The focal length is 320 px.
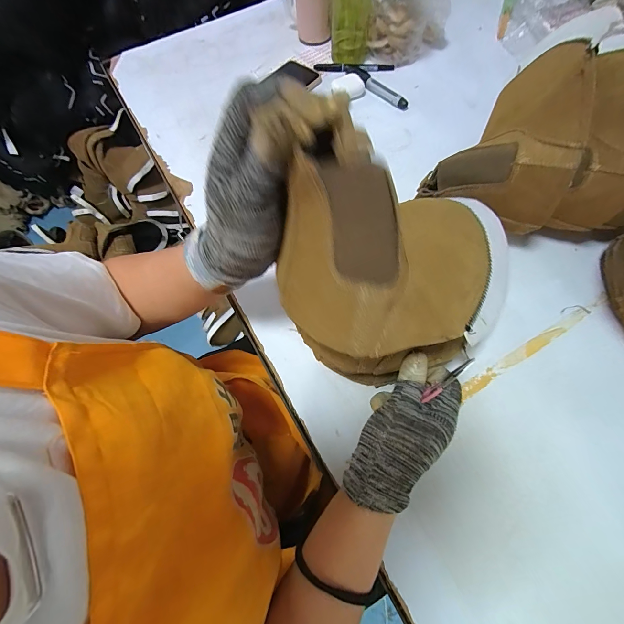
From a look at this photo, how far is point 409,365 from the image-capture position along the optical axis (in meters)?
0.291

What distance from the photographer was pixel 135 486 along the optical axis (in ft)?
0.627

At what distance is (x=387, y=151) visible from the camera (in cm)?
50.1

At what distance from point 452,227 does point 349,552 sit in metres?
0.284

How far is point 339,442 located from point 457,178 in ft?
1.039

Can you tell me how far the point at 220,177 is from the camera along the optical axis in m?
0.213

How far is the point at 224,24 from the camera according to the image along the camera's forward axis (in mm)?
665

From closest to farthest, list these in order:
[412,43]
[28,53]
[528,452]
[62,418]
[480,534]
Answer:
[62,418], [480,534], [528,452], [412,43], [28,53]

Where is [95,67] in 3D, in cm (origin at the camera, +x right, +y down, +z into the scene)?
(-82.6, -93.3, 121.7)

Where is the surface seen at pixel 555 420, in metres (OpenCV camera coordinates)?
(0.261, 0.116, 0.341)

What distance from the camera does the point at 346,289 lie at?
0.691 ft

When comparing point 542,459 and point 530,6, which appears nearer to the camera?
point 542,459

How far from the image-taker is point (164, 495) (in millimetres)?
206

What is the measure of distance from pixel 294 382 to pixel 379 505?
0.517ft

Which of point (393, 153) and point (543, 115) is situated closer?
point (543, 115)

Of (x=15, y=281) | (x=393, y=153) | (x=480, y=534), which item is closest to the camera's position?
(x=15, y=281)

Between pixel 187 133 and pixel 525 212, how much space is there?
0.526 meters

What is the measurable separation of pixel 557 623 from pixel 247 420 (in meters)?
0.350

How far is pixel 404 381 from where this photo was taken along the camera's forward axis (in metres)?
0.286

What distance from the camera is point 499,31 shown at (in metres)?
0.614

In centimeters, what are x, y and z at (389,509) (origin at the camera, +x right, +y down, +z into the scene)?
(5.8, 15.0, 24.2)

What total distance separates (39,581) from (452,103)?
717 mm

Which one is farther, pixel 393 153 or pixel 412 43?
pixel 412 43
